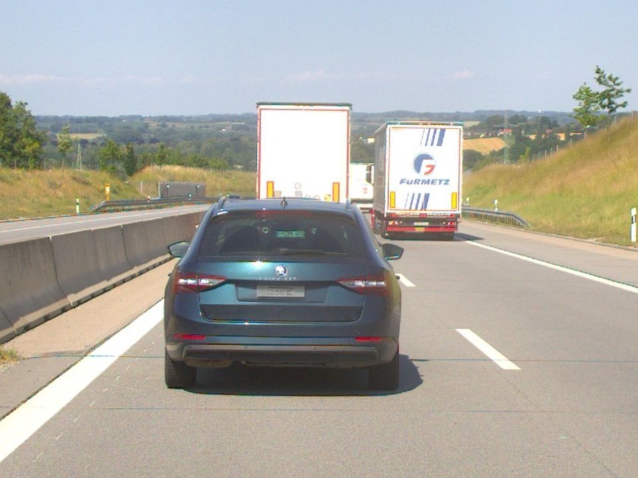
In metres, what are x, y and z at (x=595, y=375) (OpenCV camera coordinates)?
(2.32, 1.13, 19.06)

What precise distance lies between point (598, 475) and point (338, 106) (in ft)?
161

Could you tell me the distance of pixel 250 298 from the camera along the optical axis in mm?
15214

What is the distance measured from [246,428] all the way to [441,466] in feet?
7.71

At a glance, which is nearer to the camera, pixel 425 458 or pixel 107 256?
pixel 425 458

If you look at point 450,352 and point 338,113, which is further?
point 338,113

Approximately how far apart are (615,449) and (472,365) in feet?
21.5

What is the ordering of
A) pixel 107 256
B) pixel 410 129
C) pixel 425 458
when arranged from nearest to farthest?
1. pixel 425 458
2. pixel 107 256
3. pixel 410 129

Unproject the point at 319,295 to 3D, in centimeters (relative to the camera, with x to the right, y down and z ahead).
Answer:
(1, 38, 1521)

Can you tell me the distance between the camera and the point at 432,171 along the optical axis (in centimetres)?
7468

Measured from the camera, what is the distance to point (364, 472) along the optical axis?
12315 mm

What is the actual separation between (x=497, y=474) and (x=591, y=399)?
471cm

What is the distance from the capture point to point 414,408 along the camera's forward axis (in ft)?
52.7

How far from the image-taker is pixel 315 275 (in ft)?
49.7

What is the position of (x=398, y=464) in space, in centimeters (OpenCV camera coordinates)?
(45, 125, 1272)

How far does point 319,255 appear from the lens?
50.2ft

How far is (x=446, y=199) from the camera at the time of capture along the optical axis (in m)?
74.7

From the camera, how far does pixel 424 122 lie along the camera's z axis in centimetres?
7470

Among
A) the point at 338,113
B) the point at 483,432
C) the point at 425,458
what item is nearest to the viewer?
the point at 425,458

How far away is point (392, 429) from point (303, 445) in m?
1.13

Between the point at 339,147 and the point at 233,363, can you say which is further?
the point at 339,147

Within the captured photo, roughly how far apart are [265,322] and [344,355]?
1.91 feet

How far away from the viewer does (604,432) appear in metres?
14.7
